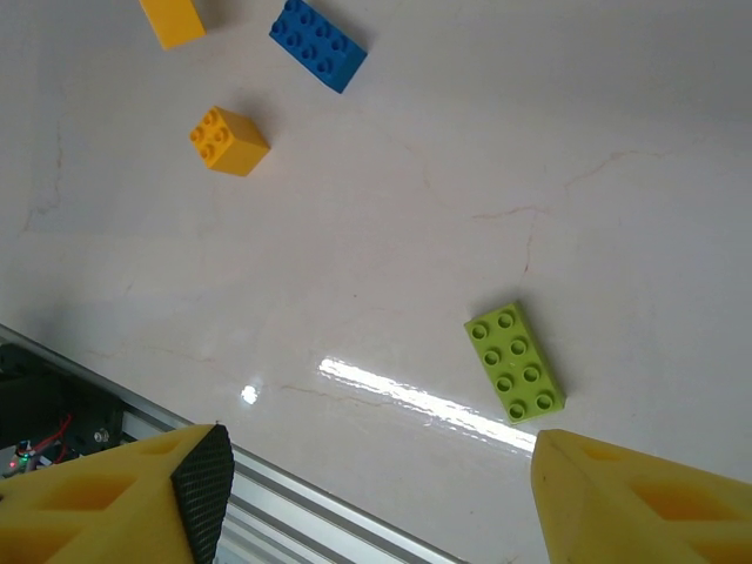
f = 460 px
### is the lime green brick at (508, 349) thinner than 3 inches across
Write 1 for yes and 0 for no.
1

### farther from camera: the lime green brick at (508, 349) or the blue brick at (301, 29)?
Seen from the camera, of the lime green brick at (508, 349) and the blue brick at (301, 29) the further one is the blue brick.

